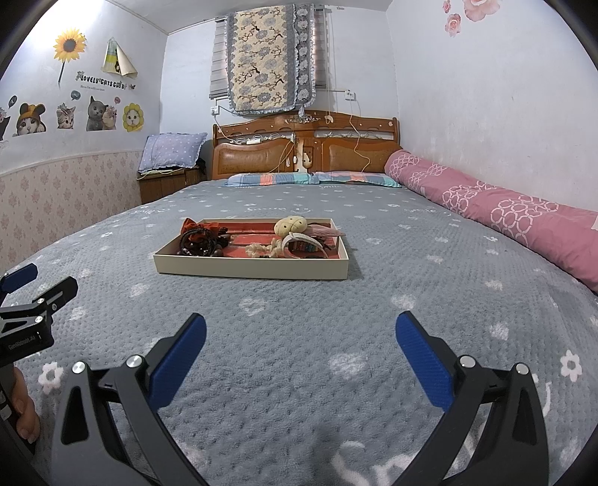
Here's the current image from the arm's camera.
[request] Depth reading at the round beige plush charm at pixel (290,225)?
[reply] 403 mm.
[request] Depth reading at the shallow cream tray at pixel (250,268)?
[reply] 343 mm.
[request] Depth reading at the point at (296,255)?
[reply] 397 mm.
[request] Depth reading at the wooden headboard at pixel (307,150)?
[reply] 1926 mm.
